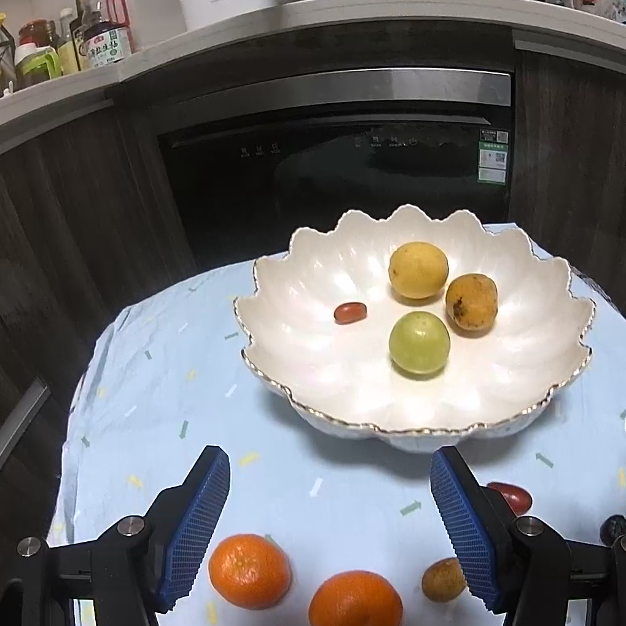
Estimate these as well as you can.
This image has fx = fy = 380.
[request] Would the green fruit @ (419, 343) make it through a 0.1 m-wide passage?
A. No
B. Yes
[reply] B
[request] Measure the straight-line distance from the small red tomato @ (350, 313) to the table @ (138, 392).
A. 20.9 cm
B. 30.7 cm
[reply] A
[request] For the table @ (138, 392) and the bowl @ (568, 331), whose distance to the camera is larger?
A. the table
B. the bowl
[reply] A
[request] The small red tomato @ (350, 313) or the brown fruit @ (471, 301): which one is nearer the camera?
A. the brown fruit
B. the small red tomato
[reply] A
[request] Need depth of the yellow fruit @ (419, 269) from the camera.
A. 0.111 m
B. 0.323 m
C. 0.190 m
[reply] B
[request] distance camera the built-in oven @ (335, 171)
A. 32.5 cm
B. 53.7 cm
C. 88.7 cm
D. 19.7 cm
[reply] B
